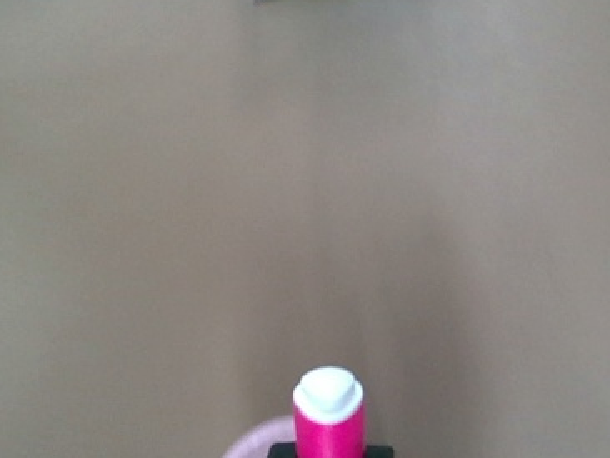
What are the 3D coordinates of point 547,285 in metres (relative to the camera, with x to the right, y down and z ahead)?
(0.161, 0.038, 0.413)

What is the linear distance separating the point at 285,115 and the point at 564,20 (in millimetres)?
242

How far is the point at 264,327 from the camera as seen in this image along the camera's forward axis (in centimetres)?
46.0

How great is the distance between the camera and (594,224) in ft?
1.387

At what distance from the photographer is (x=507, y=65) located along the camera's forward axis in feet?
1.660

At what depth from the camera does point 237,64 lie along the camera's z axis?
591 millimetres

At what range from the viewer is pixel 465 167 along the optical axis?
47.4 cm

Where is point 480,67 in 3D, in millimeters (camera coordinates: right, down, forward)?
(142, -130, 513)

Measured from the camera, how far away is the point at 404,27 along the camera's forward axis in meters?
0.557

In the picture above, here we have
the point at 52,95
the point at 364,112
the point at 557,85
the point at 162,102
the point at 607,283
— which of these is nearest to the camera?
the point at 607,283

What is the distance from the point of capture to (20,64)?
2.219ft

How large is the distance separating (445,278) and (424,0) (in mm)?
268

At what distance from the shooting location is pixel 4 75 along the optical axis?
26.57 inches

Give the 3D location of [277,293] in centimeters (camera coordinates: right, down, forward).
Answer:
(-1.9, 4.7, 46.9)

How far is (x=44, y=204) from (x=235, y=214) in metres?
0.180

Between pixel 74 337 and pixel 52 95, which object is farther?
pixel 52 95

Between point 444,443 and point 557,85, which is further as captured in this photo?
point 557,85

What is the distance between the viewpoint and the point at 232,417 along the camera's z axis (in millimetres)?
435

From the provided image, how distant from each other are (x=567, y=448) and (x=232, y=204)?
0.991 feet

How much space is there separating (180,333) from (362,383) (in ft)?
0.463

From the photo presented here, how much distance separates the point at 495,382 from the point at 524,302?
0.188 feet

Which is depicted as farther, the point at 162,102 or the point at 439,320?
the point at 162,102

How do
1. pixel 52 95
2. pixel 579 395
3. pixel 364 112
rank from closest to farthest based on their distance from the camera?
pixel 579 395 → pixel 364 112 → pixel 52 95
